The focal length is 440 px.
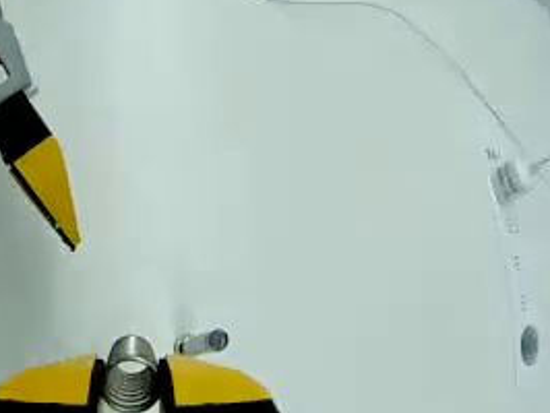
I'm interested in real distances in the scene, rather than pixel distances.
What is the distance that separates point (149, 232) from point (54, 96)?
123 mm

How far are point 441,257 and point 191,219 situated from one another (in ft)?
0.735

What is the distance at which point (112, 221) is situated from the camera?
0.260 m

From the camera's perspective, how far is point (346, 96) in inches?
15.46

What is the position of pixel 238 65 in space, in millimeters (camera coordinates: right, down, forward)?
(-27, -119, 355)

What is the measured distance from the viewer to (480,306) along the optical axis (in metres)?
0.367

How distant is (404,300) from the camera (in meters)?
0.332

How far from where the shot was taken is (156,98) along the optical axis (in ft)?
1.013

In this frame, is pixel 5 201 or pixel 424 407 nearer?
pixel 5 201

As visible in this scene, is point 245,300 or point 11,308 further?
point 245,300

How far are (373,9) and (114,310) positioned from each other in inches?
17.26

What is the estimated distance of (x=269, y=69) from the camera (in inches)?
14.44

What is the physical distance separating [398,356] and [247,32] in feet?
0.994

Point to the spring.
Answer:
(129, 370)

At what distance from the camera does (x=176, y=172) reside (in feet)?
0.959

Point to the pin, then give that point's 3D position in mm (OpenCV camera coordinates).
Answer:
(205, 347), at (-30, 69, 203)

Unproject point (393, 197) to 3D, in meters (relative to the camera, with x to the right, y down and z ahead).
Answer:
(0.103, -0.006, 0.366)

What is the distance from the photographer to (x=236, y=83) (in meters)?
0.346

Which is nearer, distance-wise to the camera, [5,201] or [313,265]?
[5,201]
